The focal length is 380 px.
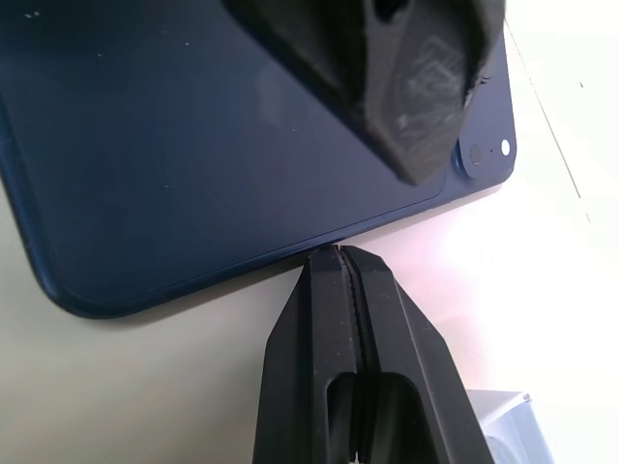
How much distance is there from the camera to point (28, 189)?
0.221ft

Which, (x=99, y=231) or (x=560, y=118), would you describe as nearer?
(x=99, y=231)

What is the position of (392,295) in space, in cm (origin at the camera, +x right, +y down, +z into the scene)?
(1.6, 1.2, 7.1)

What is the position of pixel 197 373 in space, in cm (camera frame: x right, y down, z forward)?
(-2.4, 3.2, 8.7)

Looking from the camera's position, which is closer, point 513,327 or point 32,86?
point 32,86

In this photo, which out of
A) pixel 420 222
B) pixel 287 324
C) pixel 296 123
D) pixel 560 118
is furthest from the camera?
pixel 560 118

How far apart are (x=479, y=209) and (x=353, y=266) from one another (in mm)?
95

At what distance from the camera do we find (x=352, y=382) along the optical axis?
0.185 feet

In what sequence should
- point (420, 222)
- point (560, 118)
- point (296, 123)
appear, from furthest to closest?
point (560, 118)
point (420, 222)
point (296, 123)

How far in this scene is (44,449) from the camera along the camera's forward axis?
0.235 feet

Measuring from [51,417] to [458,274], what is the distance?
4.87 inches

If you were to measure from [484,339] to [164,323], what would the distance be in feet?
0.356

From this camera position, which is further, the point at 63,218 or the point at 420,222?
the point at 420,222

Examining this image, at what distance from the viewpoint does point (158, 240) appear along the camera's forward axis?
3.01 inches

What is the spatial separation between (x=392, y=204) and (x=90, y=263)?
0.253 feet

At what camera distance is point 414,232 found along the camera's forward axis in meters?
0.129

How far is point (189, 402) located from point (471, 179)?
0.397 ft

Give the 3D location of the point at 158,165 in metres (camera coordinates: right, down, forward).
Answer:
(-0.030, -0.014, 0.078)

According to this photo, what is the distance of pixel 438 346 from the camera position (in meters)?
0.066

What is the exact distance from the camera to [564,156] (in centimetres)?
20.9

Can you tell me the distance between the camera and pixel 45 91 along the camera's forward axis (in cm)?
7.0

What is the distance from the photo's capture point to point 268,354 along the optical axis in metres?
0.064

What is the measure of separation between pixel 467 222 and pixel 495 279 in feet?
0.082
